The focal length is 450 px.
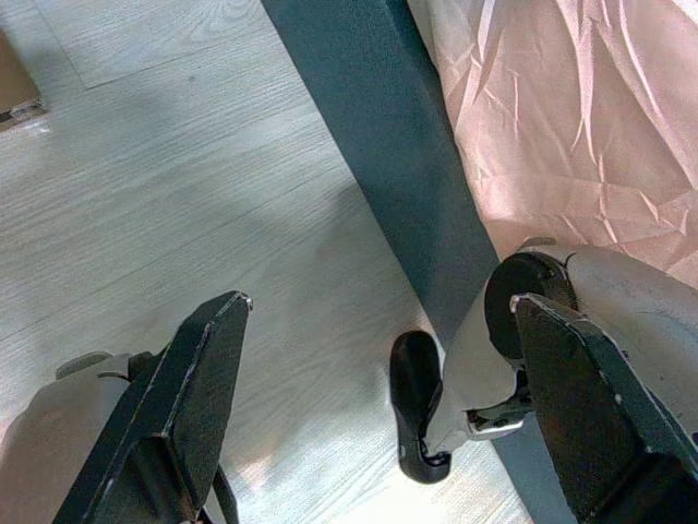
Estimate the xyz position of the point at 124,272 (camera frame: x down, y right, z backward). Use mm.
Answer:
(13, -268, -522)

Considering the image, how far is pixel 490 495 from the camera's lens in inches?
24.61

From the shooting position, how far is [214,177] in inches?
22.47

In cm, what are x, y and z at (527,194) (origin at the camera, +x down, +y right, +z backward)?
(-5.5, 14.6, -36.4)

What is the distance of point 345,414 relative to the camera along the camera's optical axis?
0.579 metres

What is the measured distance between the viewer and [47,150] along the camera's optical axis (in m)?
0.510

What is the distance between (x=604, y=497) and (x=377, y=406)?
54.5 cm

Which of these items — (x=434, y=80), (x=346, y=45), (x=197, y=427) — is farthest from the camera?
(x=346, y=45)

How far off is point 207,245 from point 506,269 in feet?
1.249

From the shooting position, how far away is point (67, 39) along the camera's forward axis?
1.733 feet

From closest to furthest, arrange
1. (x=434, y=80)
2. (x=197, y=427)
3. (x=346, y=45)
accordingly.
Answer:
1. (x=197, y=427)
2. (x=434, y=80)
3. (x=346, y=45)

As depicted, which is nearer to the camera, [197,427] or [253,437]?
[197,427]

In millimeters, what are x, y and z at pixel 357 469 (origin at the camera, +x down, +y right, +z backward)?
(270, 8, -571)

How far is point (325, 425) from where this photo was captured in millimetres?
570

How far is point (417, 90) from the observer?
17.35 inches

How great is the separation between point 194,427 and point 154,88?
590mm

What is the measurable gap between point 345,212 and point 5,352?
42.4 cm

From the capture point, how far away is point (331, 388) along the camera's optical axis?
57.8 cm

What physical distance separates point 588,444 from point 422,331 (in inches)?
21.87

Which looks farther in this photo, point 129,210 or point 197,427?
point 129,210

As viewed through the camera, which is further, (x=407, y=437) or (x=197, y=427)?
(x=407, y=437)

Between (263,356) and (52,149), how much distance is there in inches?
13.68

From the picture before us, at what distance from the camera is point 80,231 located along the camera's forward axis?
0.512 meters
